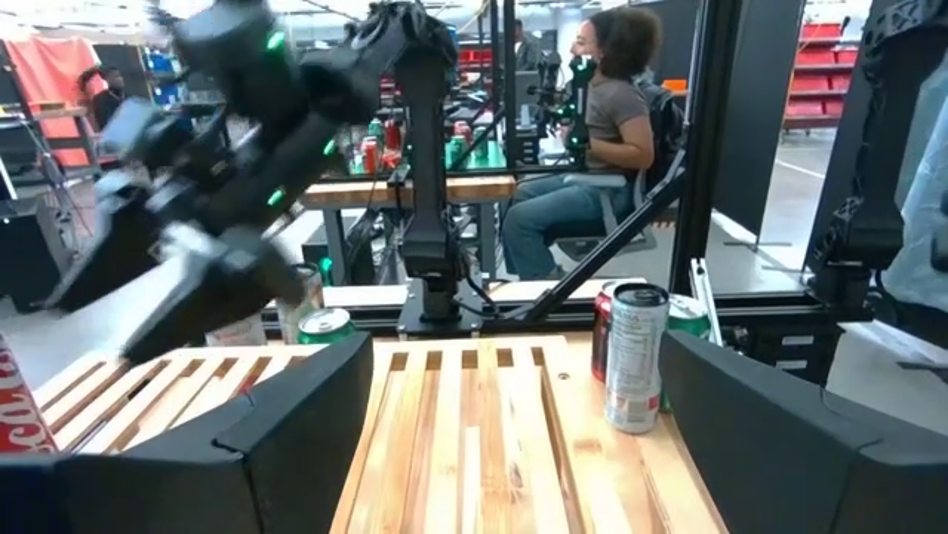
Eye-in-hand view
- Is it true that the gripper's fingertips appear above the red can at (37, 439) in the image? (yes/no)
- Yes
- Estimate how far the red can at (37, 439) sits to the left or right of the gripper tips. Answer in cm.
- Left: 24.8 cm
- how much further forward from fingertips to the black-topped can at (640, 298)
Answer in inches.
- 14.0 in
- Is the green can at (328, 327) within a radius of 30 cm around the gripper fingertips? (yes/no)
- No
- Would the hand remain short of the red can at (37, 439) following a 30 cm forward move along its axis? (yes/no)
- No
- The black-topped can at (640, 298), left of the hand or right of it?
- Right
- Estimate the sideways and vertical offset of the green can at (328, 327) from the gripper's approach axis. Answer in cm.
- Left: 17.3 cm, down: 17.9 cm
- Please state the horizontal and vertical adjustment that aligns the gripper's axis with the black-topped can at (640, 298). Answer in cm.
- Right: 15.6 cm, down: 13.9 cm
